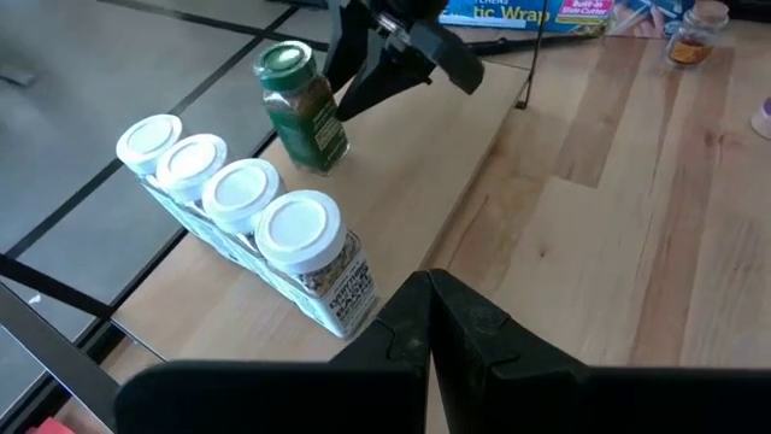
Question: How wide is the green-capped jar at column 298, row 97, for grasping purposes? Roughly is fine.
Answer: 2 inches

Question: is the green lid over 2.5 inches wide
(yes/no)
Answer: no

Question: Determine whether the white-capped jar at column 309, row 246 or the green lid is closer to the camera.
Answer: the white-capped jar

